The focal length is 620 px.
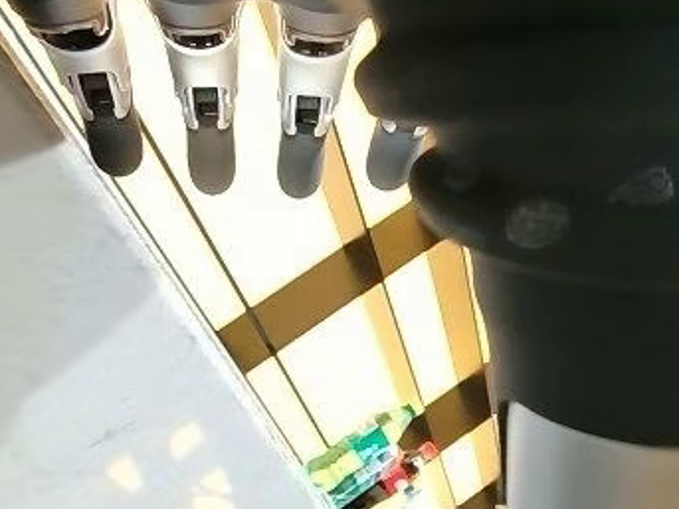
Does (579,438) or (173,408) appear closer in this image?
(579,438)

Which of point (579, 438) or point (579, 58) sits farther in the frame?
point (579, 438)

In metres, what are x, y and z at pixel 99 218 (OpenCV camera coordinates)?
(-0.042, -0.006, 0.105)

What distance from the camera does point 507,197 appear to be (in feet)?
0.25

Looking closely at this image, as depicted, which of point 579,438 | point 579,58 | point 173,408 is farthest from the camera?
point 173,408

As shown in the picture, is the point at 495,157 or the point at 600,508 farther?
the point at 600,508

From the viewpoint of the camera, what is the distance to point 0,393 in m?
0.11

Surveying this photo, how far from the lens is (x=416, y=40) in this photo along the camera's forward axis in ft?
0.23

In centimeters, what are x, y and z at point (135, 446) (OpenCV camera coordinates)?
(-4.7, 4.5, 13.5)

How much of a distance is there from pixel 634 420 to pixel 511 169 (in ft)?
0.14

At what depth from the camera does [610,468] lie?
3.87 inches

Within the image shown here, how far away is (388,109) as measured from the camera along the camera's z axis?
0.261 feet

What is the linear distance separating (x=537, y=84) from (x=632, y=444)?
0.183 feet

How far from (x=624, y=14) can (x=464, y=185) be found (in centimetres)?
2.4

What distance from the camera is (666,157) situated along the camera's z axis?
0.07 m

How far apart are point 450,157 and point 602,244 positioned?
20mm

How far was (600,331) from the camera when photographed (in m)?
0.08

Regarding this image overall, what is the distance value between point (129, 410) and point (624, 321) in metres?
0.10

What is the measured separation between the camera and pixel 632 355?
0.08m

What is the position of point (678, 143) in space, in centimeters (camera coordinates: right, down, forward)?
(3.3, -1.1, 6.8)

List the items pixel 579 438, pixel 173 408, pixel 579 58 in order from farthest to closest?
pixel 173 408, pixel 579 438, pixel 579 58

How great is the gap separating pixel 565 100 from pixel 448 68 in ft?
0.04

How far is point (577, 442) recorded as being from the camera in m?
0.10
